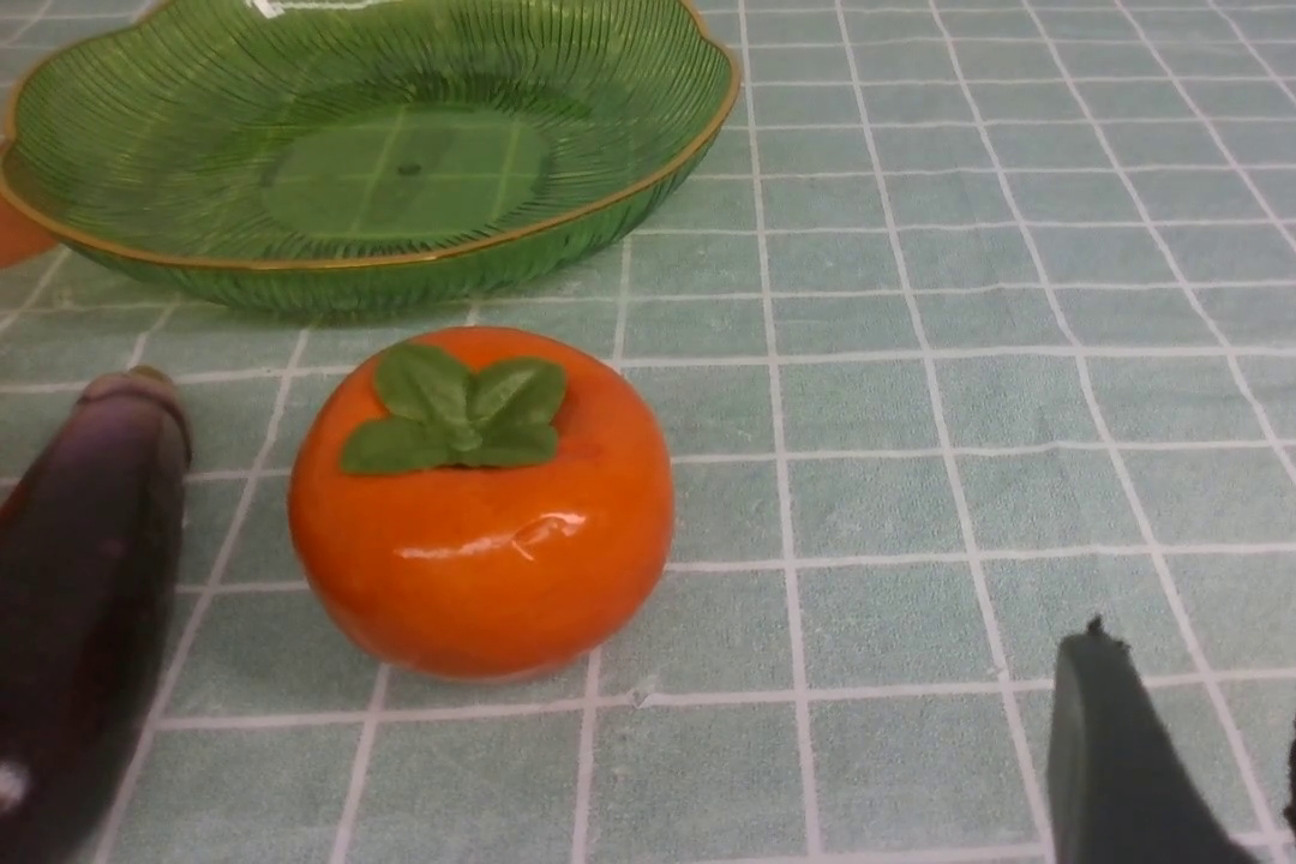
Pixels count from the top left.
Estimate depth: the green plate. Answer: about 0.429 metres
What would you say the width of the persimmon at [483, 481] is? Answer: about 0.080 metres
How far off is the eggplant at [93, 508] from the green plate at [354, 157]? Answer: about 0.221 metres
